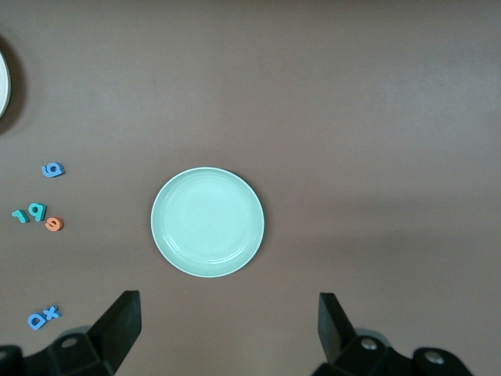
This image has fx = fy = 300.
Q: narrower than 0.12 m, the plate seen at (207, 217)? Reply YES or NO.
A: NO
